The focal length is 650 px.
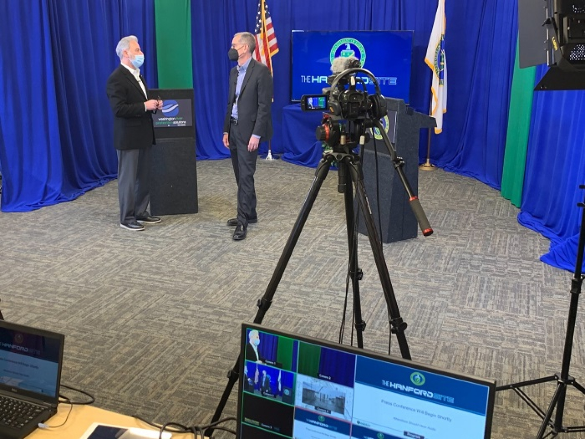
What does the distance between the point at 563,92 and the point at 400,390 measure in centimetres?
475

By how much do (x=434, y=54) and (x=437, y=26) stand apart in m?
0.32

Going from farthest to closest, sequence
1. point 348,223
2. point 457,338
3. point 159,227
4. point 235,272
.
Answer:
point 159,227 → point 235,272 → point 457,338 → point 348,223

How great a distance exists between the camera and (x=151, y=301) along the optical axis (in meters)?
4.08

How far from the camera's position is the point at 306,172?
7.81m

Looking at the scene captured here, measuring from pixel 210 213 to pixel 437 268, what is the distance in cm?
226

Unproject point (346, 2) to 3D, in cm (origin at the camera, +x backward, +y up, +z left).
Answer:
(-823, 276, -69)

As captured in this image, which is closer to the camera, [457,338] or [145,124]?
[457,338]

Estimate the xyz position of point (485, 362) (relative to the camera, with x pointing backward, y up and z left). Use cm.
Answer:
(-336, -74, -100)

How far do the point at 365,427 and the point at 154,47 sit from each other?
7.35 metres

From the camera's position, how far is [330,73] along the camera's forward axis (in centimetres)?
811

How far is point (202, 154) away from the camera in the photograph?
337 inches

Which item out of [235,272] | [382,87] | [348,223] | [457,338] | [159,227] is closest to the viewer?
[348,223]

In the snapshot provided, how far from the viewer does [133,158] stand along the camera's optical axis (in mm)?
5375

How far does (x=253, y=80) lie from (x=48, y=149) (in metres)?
2.54

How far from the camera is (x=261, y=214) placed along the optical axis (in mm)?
5957

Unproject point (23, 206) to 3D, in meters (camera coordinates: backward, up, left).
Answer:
(-6.10, 0.12, 2.54)

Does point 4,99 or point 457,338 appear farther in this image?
point 4,99

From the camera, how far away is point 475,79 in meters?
7.54

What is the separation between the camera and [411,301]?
4090 mm

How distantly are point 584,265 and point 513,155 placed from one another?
2.09 metres

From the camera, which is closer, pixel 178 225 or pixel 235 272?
pixel 235 272

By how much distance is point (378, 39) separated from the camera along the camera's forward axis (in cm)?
787
